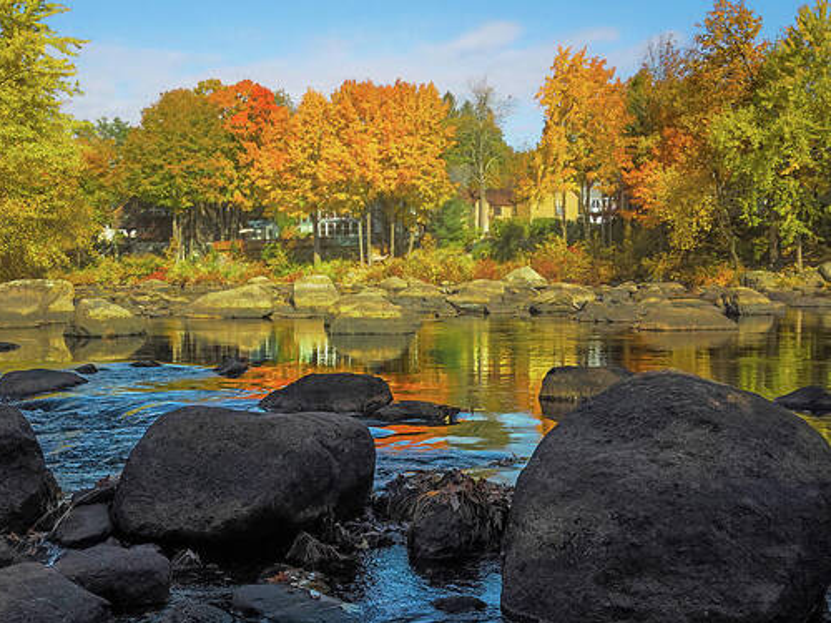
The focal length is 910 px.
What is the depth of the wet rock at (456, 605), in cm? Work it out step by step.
Edges: (432, 605), (485, 603)
Real span: about 35.2 cm
Apparent span = sqrt((485 - 432)^2 + (605 - 603)^2) = 53 px
Distance = focal length * real span / apparent span = 910 * 35.2 / 53 = 604.4 cm
